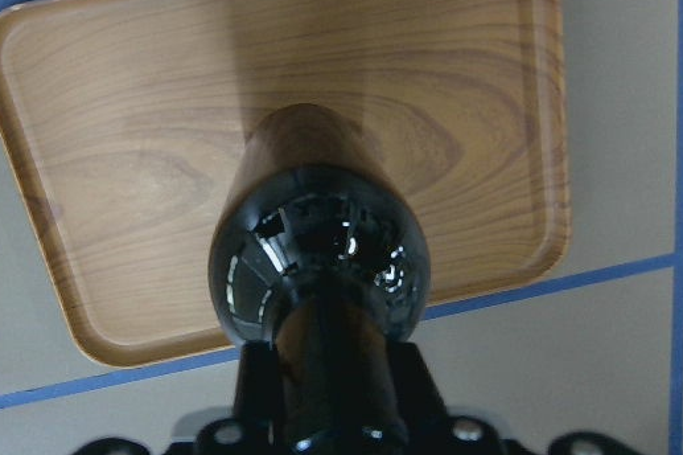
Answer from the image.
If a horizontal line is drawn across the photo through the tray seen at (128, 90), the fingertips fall below it.
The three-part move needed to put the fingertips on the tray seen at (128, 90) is 9.6 cm left, 7.8 cm up and 18.4 cm forward.
